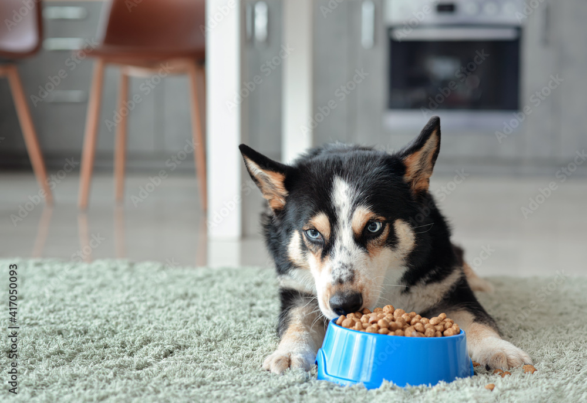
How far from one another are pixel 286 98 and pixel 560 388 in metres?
2.55

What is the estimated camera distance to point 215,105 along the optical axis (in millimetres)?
2977

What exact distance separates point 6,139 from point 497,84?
5.29m

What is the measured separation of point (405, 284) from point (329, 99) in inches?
188

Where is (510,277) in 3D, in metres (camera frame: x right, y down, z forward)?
(0.83, 0.29, 2.18)

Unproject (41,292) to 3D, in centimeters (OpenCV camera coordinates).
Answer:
(-83, 30, 189)

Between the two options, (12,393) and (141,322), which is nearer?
(12,393)

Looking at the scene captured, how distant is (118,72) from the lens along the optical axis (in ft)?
20.2

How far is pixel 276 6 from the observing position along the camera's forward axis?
19.3ft

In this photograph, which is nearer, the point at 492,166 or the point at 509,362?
the point at 509,362

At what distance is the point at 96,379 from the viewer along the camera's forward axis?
119 centimetres

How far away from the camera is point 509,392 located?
3.61 feet

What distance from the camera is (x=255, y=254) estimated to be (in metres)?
2.69

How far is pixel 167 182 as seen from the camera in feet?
18.9

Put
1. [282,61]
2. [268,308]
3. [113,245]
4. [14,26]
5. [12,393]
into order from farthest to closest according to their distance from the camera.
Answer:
[282,61], [14,26], [113,245], [268,308], [12,393]

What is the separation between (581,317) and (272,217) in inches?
37.1

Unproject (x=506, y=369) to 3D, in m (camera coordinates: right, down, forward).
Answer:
(0.46, 0.36, 1.23)

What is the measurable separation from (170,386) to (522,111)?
5.45m

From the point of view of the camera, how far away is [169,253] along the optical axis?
269 cm

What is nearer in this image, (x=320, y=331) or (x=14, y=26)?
(x=320, y=331)

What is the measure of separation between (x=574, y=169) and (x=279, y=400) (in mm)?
5696

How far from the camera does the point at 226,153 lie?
119 inches

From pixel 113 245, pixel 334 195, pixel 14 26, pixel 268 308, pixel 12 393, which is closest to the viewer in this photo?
pixel 12 393
